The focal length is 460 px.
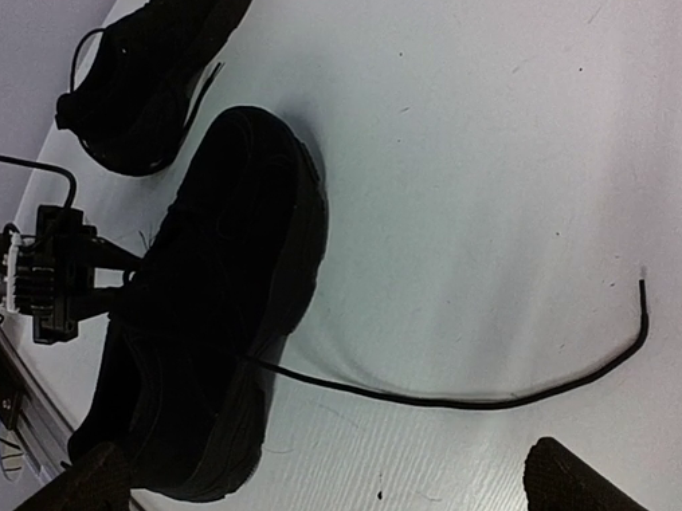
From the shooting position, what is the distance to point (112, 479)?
0.087m

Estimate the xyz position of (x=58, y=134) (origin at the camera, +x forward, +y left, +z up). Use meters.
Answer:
(0.603, 0.434, 0.183)

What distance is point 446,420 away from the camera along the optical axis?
245mm

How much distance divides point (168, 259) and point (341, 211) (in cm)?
11.9

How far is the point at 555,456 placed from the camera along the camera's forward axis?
0.084 metres

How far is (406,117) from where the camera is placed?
306mm

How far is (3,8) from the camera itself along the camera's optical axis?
0.521m

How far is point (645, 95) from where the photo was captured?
0.745 feet

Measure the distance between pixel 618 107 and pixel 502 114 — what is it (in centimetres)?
7.4

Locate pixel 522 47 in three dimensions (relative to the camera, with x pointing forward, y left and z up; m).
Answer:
(0.274, -0.124, 0.139)

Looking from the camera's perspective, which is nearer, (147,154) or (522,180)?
(522,180)

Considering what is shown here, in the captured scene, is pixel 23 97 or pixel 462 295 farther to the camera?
pixel 23 97

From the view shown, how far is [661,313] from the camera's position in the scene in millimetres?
202

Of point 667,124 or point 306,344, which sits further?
point 306,344

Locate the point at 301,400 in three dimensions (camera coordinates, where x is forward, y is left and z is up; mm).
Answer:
(292, 25, -95)

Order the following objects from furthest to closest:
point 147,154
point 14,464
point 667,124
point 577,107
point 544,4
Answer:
1. point 14,464
2. point 147,154
3. point 544,4
4. point 577,107
5. point 667,124

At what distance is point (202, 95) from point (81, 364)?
0.306m

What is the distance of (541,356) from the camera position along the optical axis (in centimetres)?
22.9

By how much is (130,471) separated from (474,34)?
14.30 inches

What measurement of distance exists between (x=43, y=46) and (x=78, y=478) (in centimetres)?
79.2

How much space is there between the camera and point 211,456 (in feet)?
0.861

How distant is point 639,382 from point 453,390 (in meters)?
0.104

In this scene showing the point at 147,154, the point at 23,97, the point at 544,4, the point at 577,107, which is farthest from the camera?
the point at 23,97
